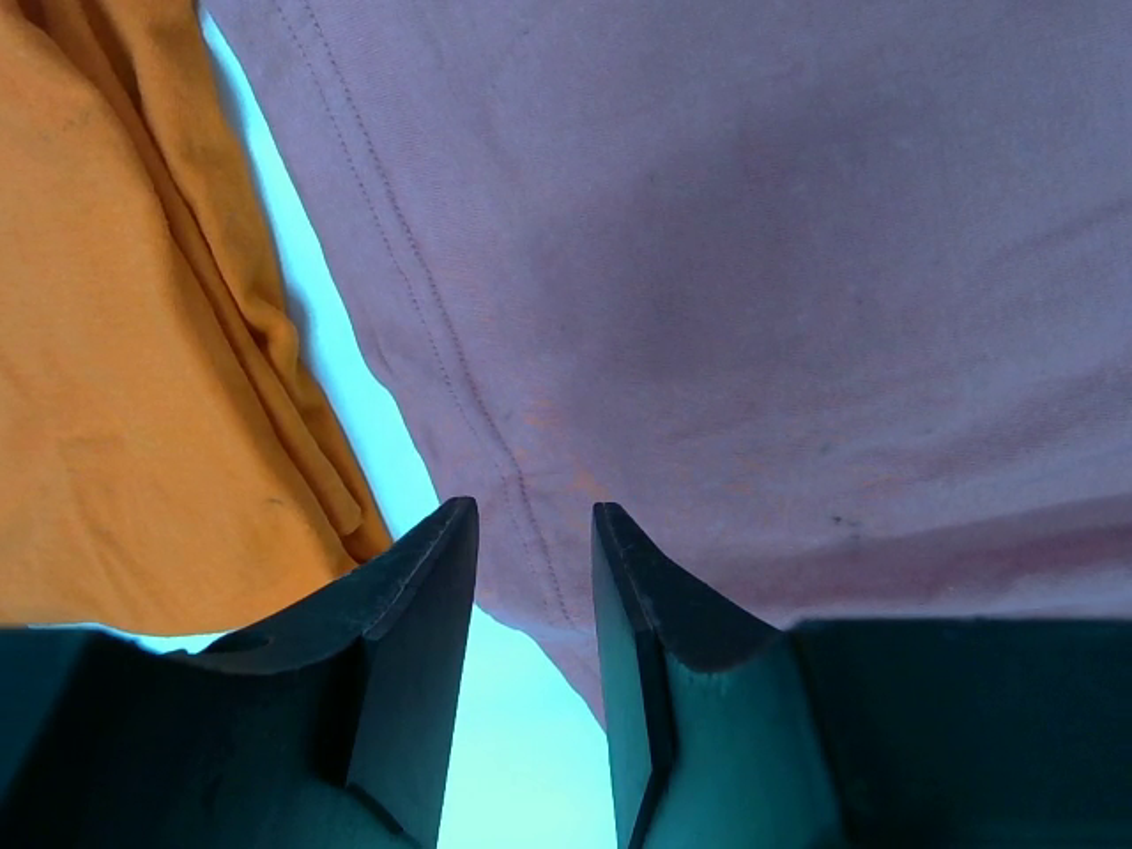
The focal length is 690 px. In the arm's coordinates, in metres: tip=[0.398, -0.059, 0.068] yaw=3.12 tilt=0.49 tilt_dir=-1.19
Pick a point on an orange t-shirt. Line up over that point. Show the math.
Orange t-shirt: pixel (124, 354)
Spot straight below the gripper: (577, 422)
Offset right in the image ~ -0.122 m
Offset up in the image ~ 0.018 m
Image right, in the arm's axes = (cos(yaw), sin(yaw)) = (cos(3.12), sin(3.12)) = (-1.000, 0.022)
Image up, in the arm's axes = (-sin(yaw), cos(yaw)) = (-0.022, -1.000)
Move = offset right * image right + offset up * image up = -0.122 * (-1.000, 0.022) + 0.018 * (-0.022, -1.000) = (0.122, -0.021) m
New position = tip + move = (0.398, -0.059) + (0.122, -0.021) = (0.520, -0.080) m
Length of the move = sqrt(0.122**2 + (-0.021)**2) = 0.124 m
Lined up before the move (within 0.02 m)? 0.124 >= 0.02, so no
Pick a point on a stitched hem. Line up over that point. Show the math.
Stitched hem: pixel (405, 266)
Spot straight below the gripper: (577, 422)
Offset right in the image ~ -0.046 m
Offset up in the image ~ 0.042 m
Image right, in the arm's axes = (cos(yaw), sin(yaw)) = (cos(3.12), sin(3.12)) = (-1.000, 0.022)
Image up, in the arm's axes = (-sin(yaw), cos(yaw)) = (-0.022, -1.000)
Move = offset right * image right + offset up * image up = -0.046 * (-1.000, 0.022) + 0.042 * (-0.022, -1.000) = (0.045, -0.043) m
New position = tip + move = (0.398, -0.059) + (0.045, -0.043) = (0.443, -0.102) m
Length of the move = sqrt(0.045**2 + (-0.043)**2) = 0.062 m
Lined up before the move (within 0.02 m)? 0.062 >= 0.02, so no
